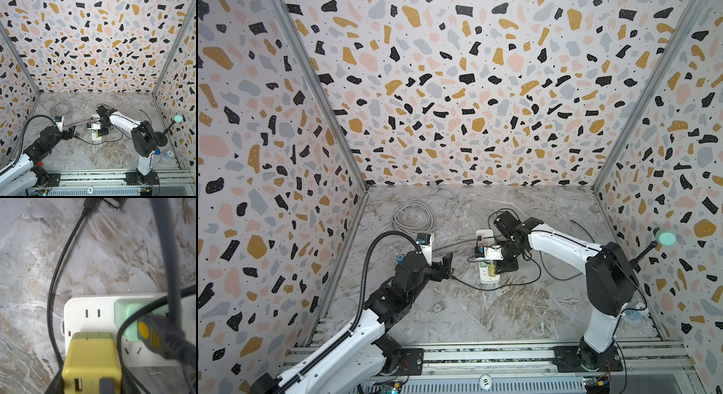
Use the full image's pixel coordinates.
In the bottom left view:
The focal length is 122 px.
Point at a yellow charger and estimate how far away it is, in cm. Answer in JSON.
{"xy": [90, 353], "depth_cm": 8.8}
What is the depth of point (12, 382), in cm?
16.7
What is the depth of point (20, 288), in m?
0.155
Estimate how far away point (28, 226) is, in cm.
14.8
